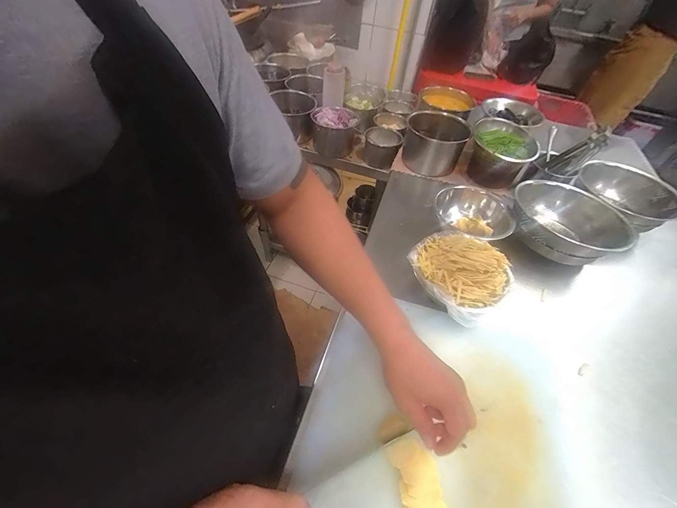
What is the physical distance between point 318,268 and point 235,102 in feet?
0.638

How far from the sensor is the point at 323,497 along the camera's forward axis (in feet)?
1.139

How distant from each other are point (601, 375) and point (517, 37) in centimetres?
200.4

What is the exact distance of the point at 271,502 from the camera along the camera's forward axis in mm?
277

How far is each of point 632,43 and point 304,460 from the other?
8.582 ft

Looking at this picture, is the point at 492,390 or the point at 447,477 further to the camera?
the point at 492,390

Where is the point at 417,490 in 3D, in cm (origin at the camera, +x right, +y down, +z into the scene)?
(9.3, 27.9, 35.0)

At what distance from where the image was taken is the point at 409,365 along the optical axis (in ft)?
1.120

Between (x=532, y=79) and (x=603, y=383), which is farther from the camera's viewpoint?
(x=532, y=79)

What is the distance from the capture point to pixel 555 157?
768 mm

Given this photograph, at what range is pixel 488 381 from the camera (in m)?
0.445

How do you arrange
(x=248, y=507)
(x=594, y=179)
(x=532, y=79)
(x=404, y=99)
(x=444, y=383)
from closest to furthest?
(x=248, y=507) < (x=444, y=383) < (x=594, y=179) < (x=404, y=99) < (x=532, y=79)

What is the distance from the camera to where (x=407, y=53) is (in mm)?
1665

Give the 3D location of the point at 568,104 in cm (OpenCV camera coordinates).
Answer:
(134.1, -86.9, 173.2)

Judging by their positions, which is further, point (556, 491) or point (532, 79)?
point (532, 79)

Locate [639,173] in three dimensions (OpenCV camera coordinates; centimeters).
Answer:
(78.8, -21.1, 78.0)

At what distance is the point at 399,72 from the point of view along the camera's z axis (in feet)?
5.655

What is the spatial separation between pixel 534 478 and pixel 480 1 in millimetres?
2066

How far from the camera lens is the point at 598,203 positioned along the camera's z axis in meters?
0.672

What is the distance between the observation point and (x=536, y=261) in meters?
0.673

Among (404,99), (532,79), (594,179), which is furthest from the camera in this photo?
(532,79)

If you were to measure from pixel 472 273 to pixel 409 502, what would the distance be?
32.0 cm

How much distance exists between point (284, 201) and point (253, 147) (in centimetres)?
7.8
